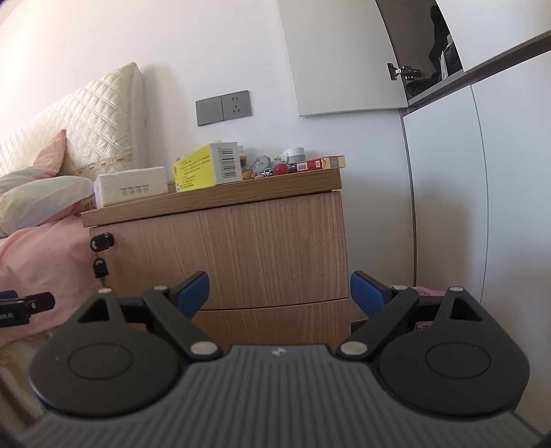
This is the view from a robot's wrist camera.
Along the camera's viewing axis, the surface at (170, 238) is 32.7 centimetres out.
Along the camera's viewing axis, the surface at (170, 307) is 7.6 centimetres out.
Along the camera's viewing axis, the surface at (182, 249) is 32.8 centimetres out.
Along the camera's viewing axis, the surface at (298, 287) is 32.2 centimetres out.
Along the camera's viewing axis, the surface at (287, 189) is 29.8 centimetres out.
